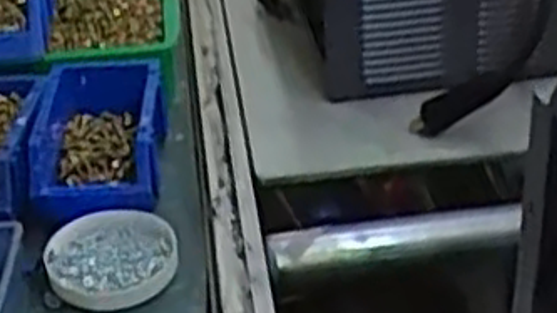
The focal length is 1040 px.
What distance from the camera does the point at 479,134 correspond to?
102.1 cm

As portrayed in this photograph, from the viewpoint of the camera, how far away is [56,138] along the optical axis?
37.46 inches

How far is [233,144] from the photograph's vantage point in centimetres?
107.0

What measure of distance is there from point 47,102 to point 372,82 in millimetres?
368

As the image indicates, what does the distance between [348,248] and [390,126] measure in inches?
7.44

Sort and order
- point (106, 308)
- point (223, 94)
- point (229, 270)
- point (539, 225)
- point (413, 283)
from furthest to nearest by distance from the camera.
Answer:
point (223, 94) > point (413, 283) > point (229, 270) > point (106, 308) > point (539, 225)

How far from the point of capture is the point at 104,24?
1.137 metres

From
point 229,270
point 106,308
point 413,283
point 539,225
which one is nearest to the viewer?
point 539,225

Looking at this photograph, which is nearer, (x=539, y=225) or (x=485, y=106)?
(x=539, y=225)

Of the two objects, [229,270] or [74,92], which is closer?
[229,270]

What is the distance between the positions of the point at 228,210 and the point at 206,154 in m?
0.078

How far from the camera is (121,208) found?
895 millimetres

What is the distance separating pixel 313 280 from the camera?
957mm

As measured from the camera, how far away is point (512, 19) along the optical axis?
3.542 ft

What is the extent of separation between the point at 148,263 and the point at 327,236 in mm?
179

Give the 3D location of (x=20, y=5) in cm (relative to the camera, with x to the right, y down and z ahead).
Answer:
(-26.0, -15.2, 104.6)

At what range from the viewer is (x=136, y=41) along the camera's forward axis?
43.37 inches

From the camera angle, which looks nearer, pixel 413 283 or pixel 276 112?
pixel 413 283

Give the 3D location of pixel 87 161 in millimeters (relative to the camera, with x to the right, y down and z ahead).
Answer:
(-175, 5, 955)

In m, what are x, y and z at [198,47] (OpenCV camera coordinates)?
(-0.094, -0.128, 1.221)

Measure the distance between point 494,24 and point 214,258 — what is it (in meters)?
0.415

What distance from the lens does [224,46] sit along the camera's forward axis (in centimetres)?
126.9

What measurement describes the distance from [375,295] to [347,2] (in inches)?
12.53
